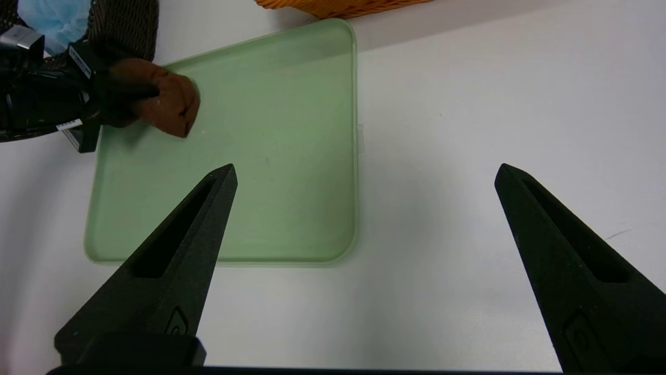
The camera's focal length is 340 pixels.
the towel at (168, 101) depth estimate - 396 millimeters.
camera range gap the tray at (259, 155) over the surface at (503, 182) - 273 millimeters.
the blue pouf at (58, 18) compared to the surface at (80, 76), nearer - The surface at (80, 76).
